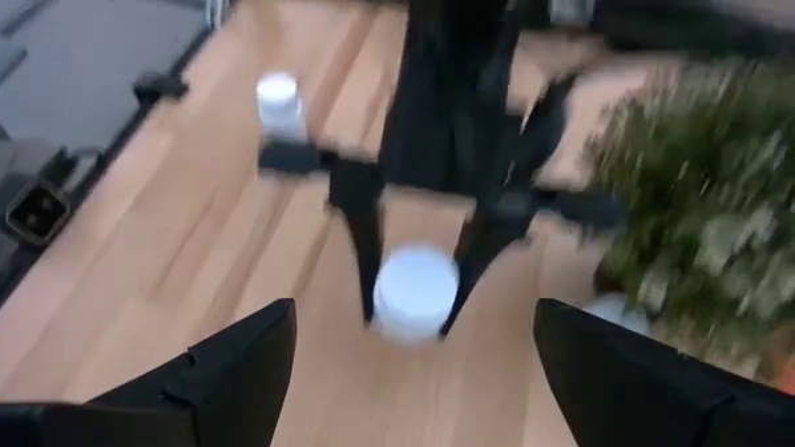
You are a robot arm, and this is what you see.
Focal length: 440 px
I need the bottle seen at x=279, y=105 at the plant. Do I move it left or right in the picture?
Answer:
right
If the robot picked up the bottle, which horizontal direction would it need to carry it to reach the white cap seen at x=415, y=290?
Answer:
right
For the plant to reach the white cap seen at x=415, y=290, which vertical direction in the image does it need to move?
Answer:
down
To drag the bottle across to the white cap seen at x=415, y=290, does it go up or down in the image?
Answer:
down
Would a 0.055 metres forward shift leave the gripper's fingertips short of the plant? Answer yes or no.
Answer:
yes
Against the bottle, is the plant nearer to or farther from the camera? Reply closer or farther.
Answer:
closer
With respect to the bottle, where is the white cap seen at x=415, y=290 in depth from the camera: closer or farther?
Answer:
closer
